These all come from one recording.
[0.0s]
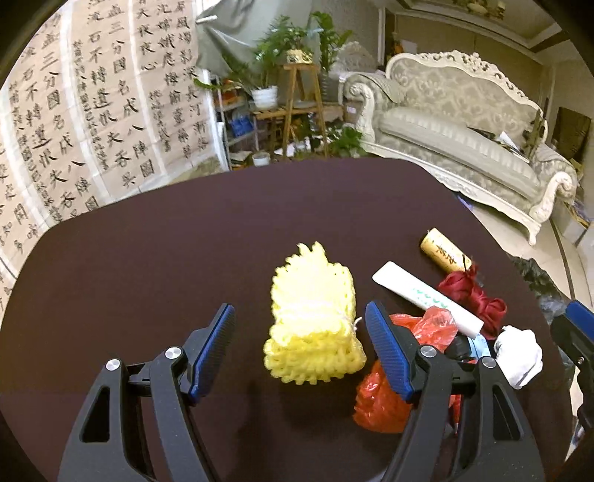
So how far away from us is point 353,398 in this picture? roughly 4.4 inches
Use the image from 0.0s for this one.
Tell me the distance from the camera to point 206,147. roughly 39.6 inches
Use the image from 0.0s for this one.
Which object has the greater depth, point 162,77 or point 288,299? point 162,77
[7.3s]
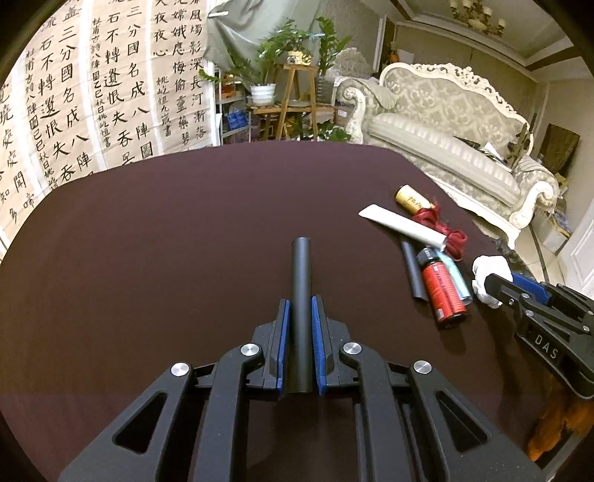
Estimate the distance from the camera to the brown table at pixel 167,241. roughly 7.1 inches
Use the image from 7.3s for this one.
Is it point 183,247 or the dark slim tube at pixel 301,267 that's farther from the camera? point 183,247
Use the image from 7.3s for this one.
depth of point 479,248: roughly 8.5 inches
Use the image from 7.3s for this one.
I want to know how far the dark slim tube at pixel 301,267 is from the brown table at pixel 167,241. roughly 5.1 inches
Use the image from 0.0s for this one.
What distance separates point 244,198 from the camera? roughly 9.9 inches
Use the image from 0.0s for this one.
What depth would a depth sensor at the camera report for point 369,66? roughly 103.5 inches
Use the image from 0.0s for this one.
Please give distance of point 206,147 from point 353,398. roughly 47.2 inches
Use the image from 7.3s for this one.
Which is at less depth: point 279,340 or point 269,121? point 279,340
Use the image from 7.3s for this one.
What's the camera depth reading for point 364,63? roughly 111.0 inches
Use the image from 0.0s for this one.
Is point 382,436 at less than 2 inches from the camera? no
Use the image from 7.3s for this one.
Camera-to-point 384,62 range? roughly 125.0 inches
